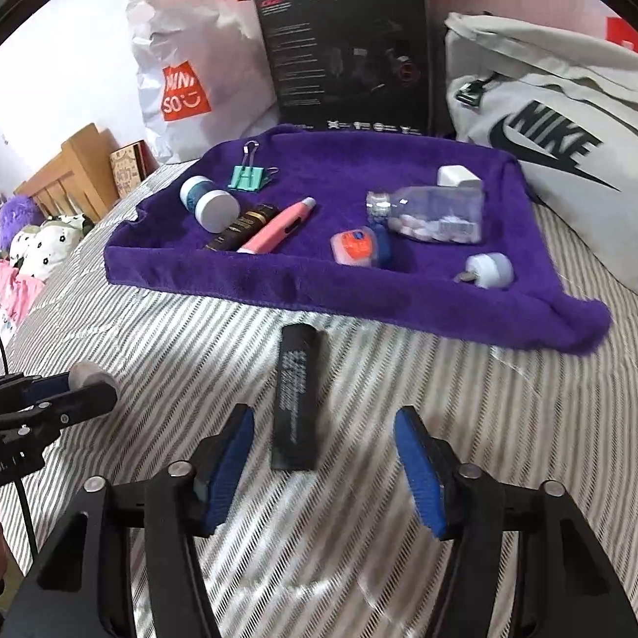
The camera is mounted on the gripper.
From the camera's view, which side of the small white cap @ (492, 269) should I push, left or right, to slide it toward the flat black bar?
Right

Would shifting the small white cap @ (492, 269) to the left, in the camera's view, reduce its clearance from the flat black bar?
Yes

